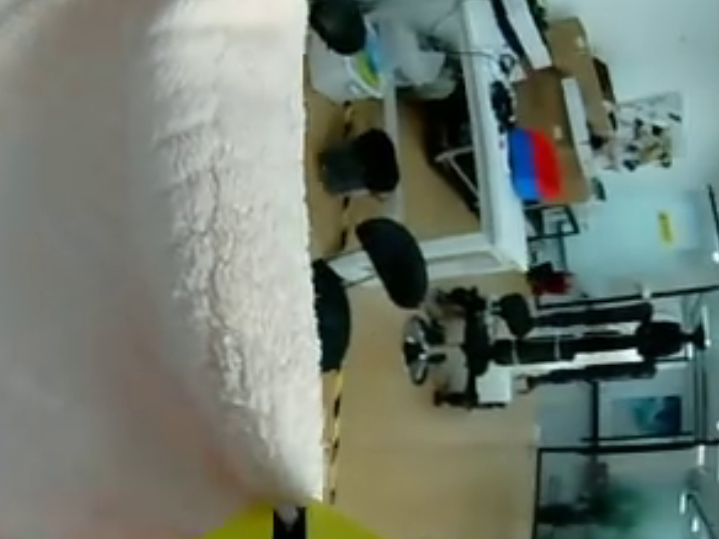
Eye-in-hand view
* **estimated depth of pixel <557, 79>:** 2.707 metres
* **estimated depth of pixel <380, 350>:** 2.286 metres
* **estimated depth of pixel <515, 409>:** 4.036 metres
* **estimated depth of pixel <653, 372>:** 2.390 metres
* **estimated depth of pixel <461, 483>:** 2.925 metres
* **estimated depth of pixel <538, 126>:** 2.712 metres
